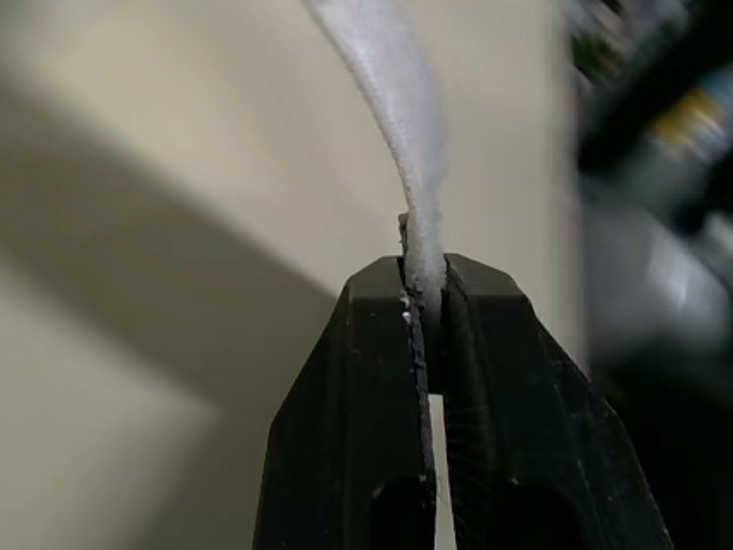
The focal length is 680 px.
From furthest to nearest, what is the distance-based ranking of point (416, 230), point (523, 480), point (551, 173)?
1. point (551, 173)
2. point (416, 230)
3. point (523, 480)

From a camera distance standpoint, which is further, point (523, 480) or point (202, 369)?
point (202, 369)

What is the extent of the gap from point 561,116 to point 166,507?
0.143m

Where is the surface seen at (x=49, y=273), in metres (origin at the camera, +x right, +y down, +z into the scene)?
(-0.047, 0.000, 0.101)

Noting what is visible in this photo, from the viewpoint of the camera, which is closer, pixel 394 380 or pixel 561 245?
pixel 394 380

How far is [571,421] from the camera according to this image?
2.62 inches

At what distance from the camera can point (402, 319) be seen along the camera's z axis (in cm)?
7.6

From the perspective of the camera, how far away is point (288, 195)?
0.416ft

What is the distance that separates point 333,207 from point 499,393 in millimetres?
70

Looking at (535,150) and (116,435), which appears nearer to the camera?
(116,435)

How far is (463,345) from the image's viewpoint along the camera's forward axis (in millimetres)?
75

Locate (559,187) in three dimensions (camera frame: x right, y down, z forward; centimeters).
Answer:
(4.8, -2.2, 16.9)

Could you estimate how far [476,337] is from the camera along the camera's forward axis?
73 millimetres

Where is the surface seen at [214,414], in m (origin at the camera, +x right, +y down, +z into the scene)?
(-0.023, 0.021, 0.102)

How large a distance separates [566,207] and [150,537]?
0.392 ft

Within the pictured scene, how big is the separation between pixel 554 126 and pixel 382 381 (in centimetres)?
13.2

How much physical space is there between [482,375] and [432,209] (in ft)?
0.078

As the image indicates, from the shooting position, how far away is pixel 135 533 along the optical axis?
91 millimetres

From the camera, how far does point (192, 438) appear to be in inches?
3.91

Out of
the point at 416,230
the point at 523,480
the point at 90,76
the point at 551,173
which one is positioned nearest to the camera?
the point at 523,480

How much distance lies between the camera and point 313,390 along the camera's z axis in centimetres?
7.0

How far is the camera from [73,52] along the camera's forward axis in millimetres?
118

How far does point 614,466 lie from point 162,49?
108 millimetres
